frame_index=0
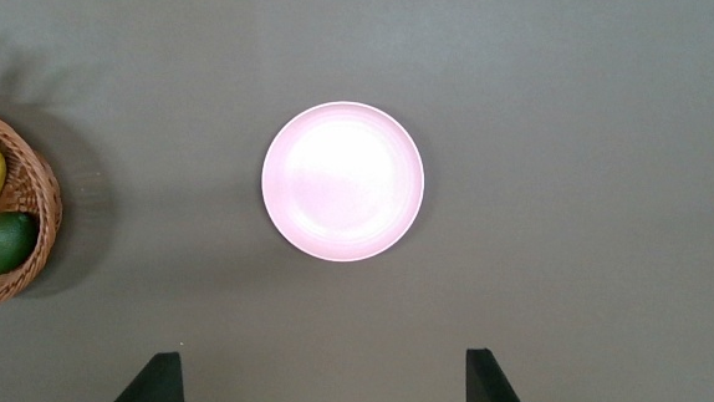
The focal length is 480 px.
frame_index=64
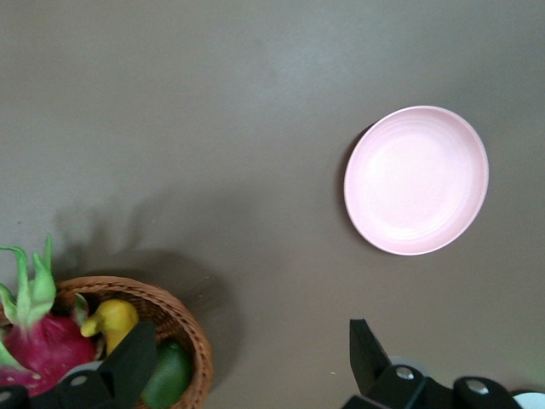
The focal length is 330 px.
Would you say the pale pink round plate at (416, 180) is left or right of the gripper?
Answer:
right
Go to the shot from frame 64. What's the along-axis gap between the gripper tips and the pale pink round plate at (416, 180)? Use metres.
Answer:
0.290 m
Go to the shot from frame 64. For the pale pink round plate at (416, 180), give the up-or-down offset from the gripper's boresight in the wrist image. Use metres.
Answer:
up 0.061 m
